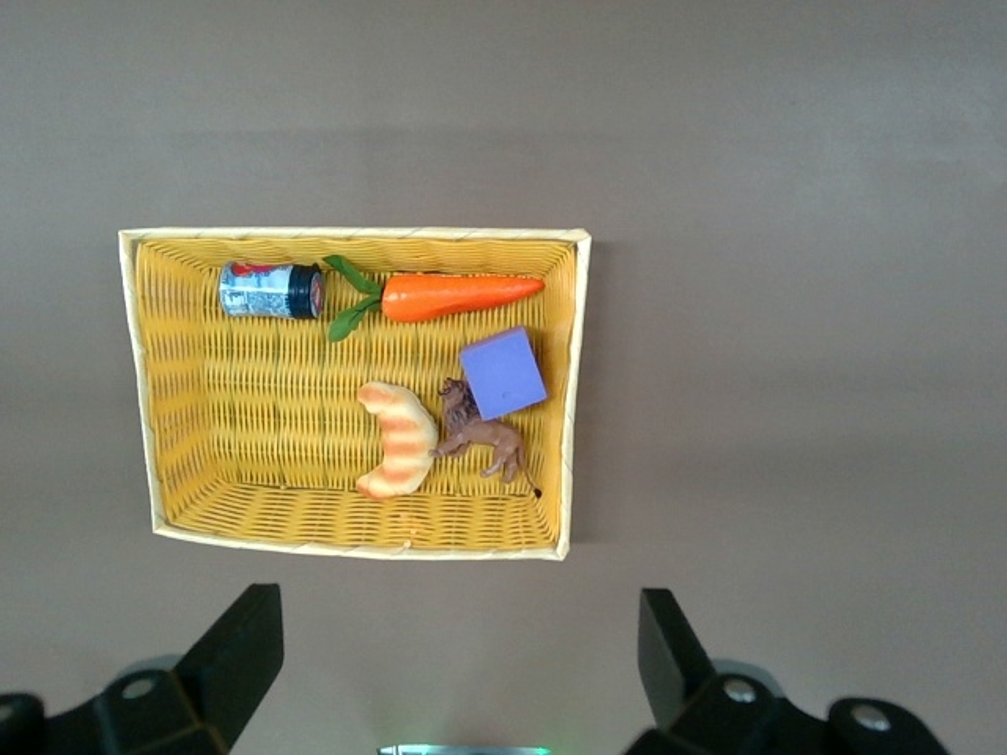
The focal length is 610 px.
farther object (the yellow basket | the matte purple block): The yellow basket.
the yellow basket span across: 0.39 m.
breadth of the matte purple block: 0.06 m.
